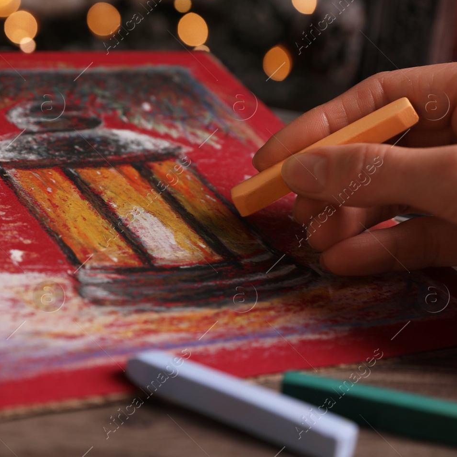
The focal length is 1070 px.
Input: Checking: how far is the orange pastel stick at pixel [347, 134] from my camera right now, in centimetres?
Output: about 31.6 cm
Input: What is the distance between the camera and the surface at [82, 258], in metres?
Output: about 0.292 m
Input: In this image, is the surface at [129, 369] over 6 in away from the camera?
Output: yes
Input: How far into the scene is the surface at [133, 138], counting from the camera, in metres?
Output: about 0.358 m
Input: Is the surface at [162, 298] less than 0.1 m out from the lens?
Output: no
